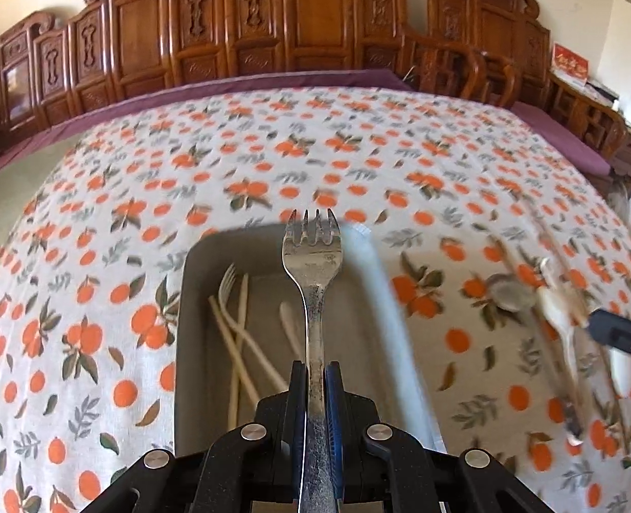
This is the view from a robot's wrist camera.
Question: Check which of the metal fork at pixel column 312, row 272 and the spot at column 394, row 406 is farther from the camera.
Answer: The spot at column 394, row 406.

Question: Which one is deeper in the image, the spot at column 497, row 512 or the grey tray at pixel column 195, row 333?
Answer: The grey tray at pixel column 195, row 333.

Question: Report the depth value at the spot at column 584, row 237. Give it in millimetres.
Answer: ~313 millimeters.

